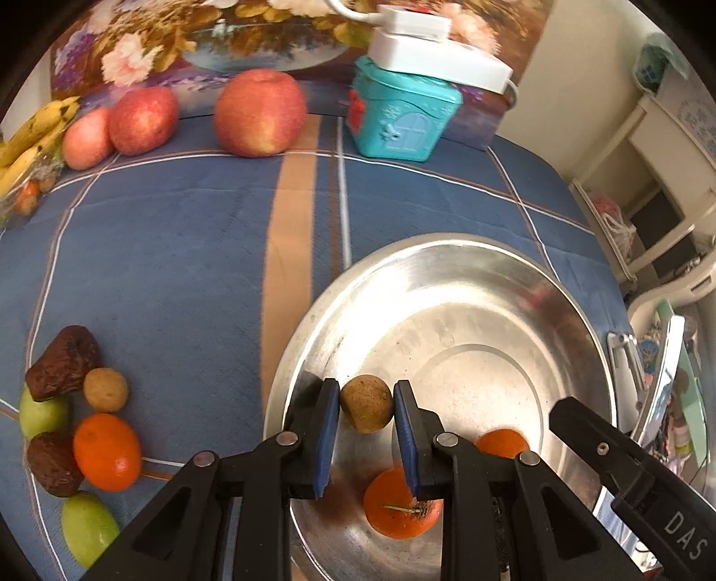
true distance the spot at pixel 594,336 to the spot at pixel 413,95 (cm)	22.4
the spot at pixel 227,108 z-depth (cm)	13.9
range to the spot at pixel 450,237 (cm)	14.9
Distance (the spot at pixel 227,108, the spot at pixel 450,237) (cm)	18.1
distant one of the spot at pixel 296,144, the spot at pixel 273,296	spot at pixel 296,144
